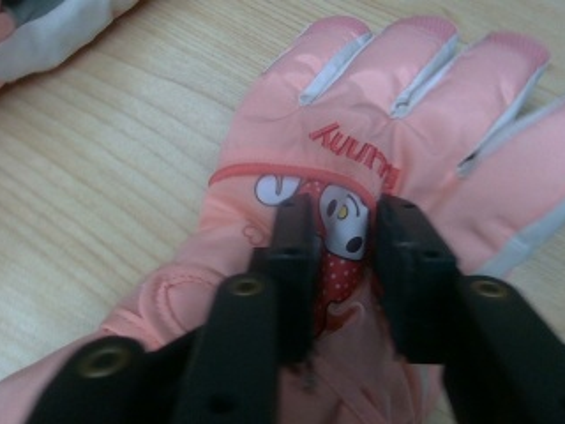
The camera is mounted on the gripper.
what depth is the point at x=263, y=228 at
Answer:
4.2 inches.
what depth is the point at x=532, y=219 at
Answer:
4.0 inches.
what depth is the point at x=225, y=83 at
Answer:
6.0 inches.
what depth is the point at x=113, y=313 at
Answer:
3.7 inches.
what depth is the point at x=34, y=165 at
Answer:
5.5 inches.
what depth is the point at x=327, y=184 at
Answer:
4.2 inches.
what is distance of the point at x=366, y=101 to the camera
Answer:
4.9 inches.
